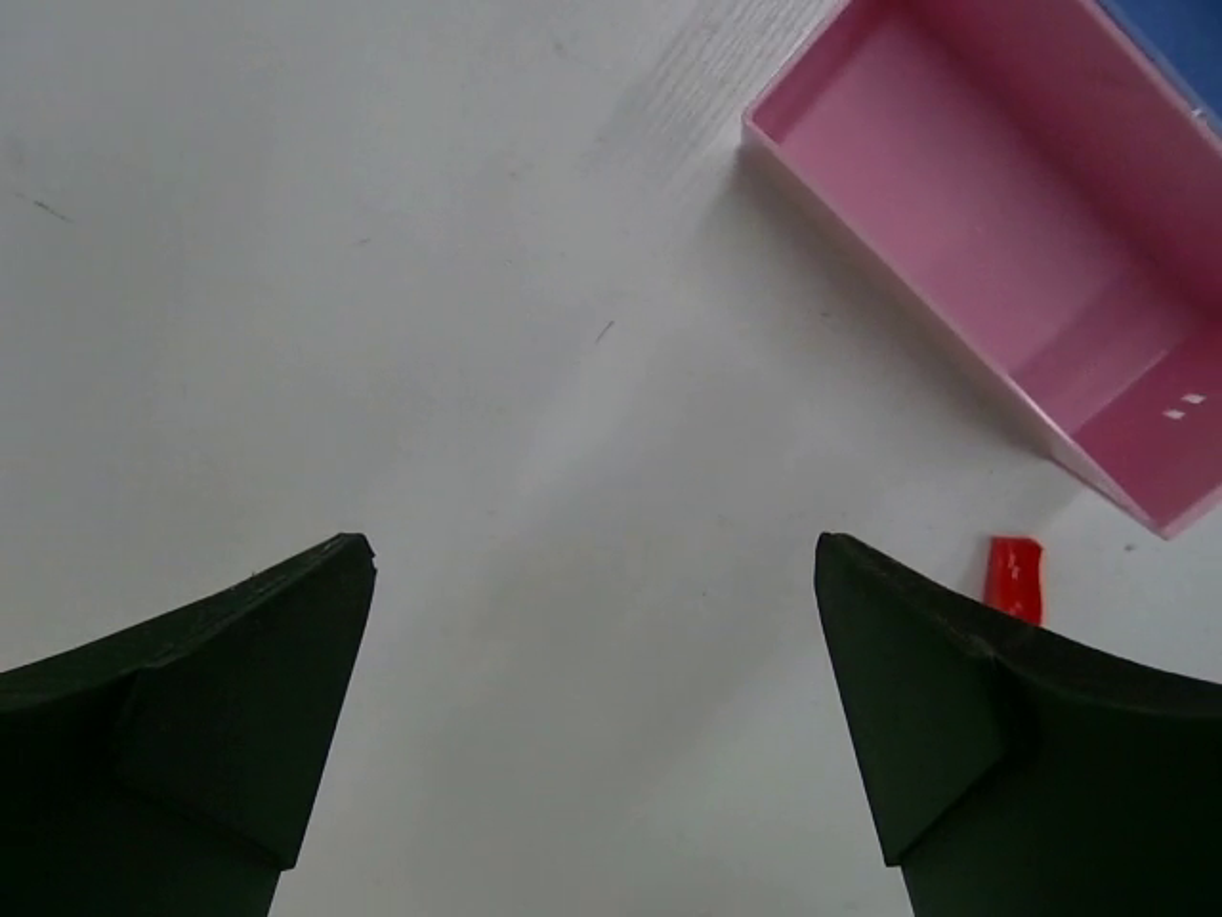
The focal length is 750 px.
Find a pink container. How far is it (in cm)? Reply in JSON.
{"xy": [1003, 151], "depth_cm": 24.8}
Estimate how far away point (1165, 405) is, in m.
0.243
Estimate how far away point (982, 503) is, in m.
0.287
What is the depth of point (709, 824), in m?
0.345
